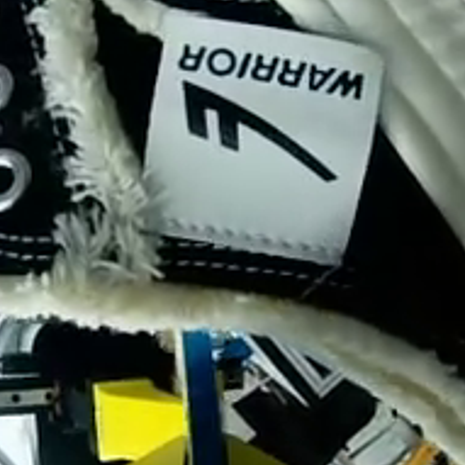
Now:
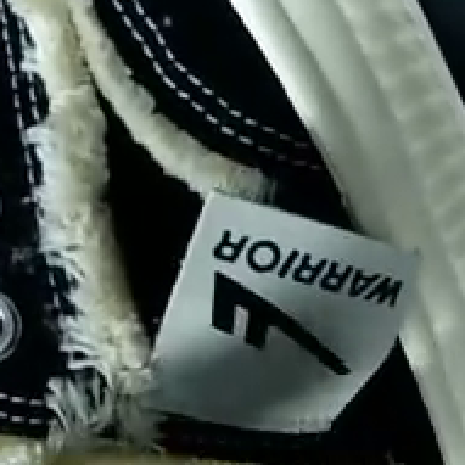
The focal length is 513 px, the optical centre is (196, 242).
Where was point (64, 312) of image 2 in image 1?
[67, 154]
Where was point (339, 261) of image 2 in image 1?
[292, 58]
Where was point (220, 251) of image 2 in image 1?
[183, 63]
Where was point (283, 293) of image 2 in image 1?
[245, 92]
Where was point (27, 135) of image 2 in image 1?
[30, 18]
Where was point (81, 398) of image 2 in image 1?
[82, 226]
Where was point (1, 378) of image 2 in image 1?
[13, 222]
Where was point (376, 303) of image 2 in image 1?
[339, 96]
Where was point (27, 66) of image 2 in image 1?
out of view
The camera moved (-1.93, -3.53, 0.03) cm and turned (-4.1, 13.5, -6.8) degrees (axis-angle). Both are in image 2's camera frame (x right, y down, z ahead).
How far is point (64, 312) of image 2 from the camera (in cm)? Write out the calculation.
Same point in image 1: (67, 154)
Lens distortion: too large to triangulate
Estimated depth ≈ 7.6 cm
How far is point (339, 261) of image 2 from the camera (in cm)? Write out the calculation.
Same point in image 1: (292, 58)
Lens distortion: too large to triangulate
Estimated depth ≈ 7.3 cm
